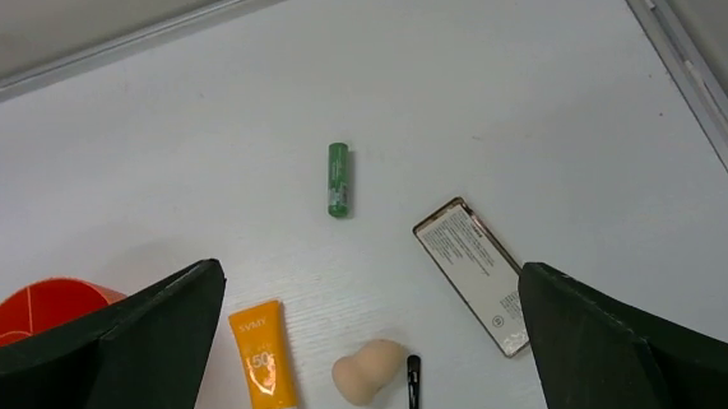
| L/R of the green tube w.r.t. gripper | Left. |
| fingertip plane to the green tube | 26 cm. |
